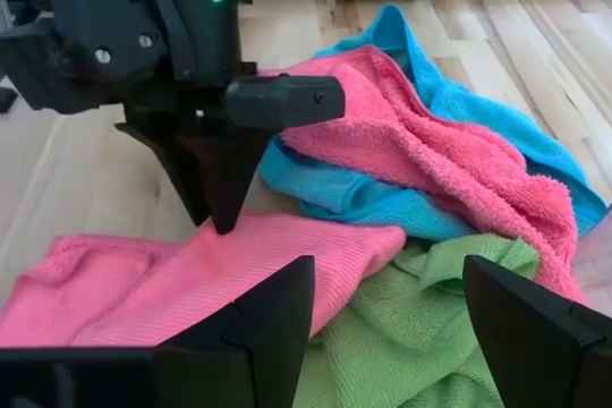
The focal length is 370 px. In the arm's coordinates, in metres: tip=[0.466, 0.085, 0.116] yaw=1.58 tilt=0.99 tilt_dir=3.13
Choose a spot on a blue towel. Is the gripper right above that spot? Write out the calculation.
Blue towel: pixel (455, 108)
Going straight down, the gripper lands at: (374, 346)
Error right in the picture ≈ 0.070 m
Error up in the picture ≈ 0.192 m
Picture right, in the arm's axes = (cos(yaw), sin(yaw)) = (cos(1.58), sin(1.58)) = (-0.009, 1.000)
Picture up, in the arm's axes = (-sin(yaw), cos(yaw)) = (-1.000, -0.009)
Move = error right × picture right + error up × picture up = 0.070 × (-0.009, 1.000) + 0.192 × (-1.000, -0.009) = (-0.193, 0.068) m
New position = tip + move = (0.466, 0.085) + (-0.193, 0.068) = (0.273, 0.153) m
Length of the move = √((-0.193)² + 0.068²) = 0.205 m
Lined up (within 0.02 m)? 0.205 ≥ 0.02, so no
